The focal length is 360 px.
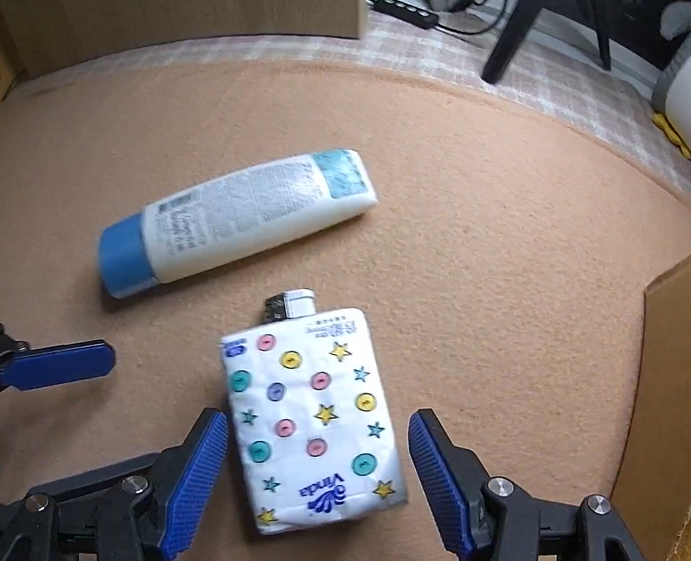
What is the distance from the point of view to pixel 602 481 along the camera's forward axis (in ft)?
0.40

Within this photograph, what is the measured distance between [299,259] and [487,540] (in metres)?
0.14

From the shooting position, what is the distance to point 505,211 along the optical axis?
0.591 feet

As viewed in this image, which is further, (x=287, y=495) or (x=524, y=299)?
(x=524, y=299)

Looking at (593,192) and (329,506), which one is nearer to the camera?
(329,506)

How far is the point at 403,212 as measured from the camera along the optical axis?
18.2cm

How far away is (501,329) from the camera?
0.510ft

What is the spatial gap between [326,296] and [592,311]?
140 millimetres

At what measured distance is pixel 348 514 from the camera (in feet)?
0.32

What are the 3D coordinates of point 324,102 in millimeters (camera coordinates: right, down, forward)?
(-12, -121, 220)

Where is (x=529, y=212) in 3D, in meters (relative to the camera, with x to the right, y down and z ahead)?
(0.103, -0.040, 0.180)

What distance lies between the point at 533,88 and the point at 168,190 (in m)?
0.28

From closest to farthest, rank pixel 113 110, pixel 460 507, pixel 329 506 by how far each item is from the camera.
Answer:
pixel 460 507 < pixel 329 506 < pixel 113 110

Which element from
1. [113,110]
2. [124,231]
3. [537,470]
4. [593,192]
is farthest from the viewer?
[113,110]

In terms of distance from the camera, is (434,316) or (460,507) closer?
(460,507)

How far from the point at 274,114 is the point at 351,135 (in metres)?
0.06

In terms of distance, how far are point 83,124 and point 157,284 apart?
0.23m

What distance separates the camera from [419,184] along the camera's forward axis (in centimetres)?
18.8

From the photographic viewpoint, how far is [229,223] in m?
0.15

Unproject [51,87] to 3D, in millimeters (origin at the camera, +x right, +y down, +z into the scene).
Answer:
(-380, -280, 305)

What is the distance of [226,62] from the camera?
9.93 inches

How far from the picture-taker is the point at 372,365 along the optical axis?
4.58 inches

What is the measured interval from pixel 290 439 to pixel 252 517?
0.06m
